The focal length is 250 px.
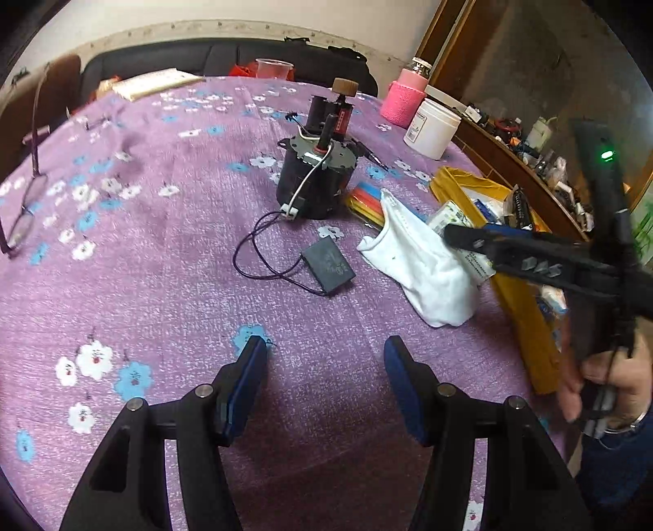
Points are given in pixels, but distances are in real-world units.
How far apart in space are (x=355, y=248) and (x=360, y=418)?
12.7 centimetres

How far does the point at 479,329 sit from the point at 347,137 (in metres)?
0.310

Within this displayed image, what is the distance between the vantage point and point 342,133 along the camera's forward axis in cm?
30.5

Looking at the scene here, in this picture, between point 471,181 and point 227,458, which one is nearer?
point 227,458

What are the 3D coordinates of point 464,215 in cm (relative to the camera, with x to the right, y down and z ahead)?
(13.1, -5.6, 20.7)

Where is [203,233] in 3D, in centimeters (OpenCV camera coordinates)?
(-8.7, -3.0, 16.3)

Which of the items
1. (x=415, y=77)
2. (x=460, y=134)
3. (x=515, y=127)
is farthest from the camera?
(x=460, y=134)

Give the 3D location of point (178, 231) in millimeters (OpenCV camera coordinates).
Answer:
(-106, -31, 157)

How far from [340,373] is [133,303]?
130 millimetres

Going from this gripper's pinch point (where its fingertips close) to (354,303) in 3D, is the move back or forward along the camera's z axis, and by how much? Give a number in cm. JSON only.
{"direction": "forward", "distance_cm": 3.6}

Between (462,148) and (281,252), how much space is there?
3.941 ft

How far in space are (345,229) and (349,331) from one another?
93 mm

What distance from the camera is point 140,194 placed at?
0.538 ft

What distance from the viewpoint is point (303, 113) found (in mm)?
371

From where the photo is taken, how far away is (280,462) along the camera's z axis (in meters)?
0.095

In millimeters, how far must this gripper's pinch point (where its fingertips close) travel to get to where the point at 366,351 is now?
33

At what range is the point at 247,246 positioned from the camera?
0.551ft

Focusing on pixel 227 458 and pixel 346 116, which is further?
pixel 346 116

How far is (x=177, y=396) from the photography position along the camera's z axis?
0.321ft

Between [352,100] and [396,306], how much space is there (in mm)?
573

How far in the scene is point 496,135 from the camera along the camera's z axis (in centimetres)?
80.9

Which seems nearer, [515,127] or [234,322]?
[234,322]

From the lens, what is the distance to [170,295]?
12.8cm

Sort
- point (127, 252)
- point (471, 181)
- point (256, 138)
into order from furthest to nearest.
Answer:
1. point (471, 181)
2. point (256, 138)
3. point (127, 252)

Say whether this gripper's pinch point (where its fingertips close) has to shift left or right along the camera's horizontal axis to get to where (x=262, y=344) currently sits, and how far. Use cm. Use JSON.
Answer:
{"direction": "left", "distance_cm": 3.0}

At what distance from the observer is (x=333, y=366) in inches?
5.33

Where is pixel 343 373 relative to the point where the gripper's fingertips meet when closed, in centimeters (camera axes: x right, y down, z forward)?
(1.0, 2.1, 0.4)
